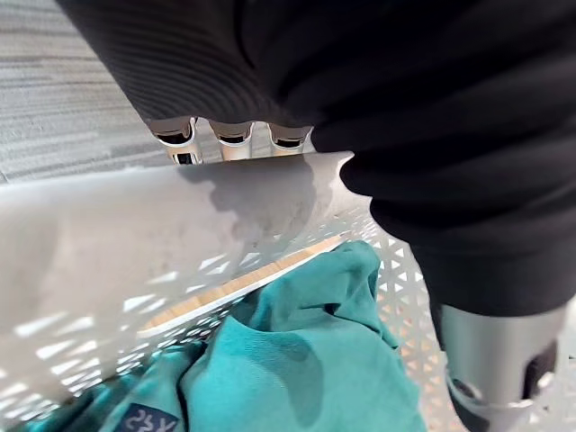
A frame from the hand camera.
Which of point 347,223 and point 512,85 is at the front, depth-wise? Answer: Point 512,85.
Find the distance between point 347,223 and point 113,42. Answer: Around 10.7 cm.
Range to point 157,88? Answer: Around 9.0 cm.
